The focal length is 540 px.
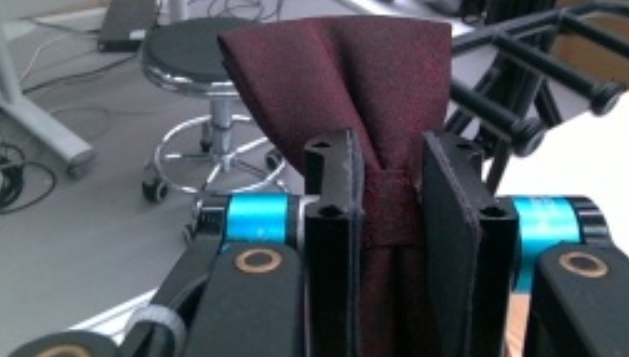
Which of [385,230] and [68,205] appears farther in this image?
[68,205]

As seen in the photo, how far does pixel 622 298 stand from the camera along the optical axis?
0.207 feet

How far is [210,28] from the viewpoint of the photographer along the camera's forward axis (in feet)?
3.913

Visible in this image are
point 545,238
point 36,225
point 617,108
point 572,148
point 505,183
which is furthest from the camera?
point 36,225

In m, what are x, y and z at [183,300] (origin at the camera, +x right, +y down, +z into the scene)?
(-0.017, 0.016, 0.073)

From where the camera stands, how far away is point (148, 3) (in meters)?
2.298

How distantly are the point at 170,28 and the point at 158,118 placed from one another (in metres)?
0.534

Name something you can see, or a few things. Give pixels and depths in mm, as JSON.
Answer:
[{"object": "dark red necktie", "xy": [358, 91], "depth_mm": 149}]

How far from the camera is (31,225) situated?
4.248ft

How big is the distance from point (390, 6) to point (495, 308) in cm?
250.6

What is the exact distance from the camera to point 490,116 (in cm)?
16.2

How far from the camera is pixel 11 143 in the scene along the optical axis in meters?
1.525

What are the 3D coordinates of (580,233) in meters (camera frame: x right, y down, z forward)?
(0.040, 0.008, 0.080)

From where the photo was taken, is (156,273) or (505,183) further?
(156,273)

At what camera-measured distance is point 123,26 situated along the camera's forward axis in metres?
2.097

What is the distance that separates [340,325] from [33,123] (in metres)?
1.628

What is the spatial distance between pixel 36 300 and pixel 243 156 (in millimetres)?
564

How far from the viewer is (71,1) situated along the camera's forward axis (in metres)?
1.611
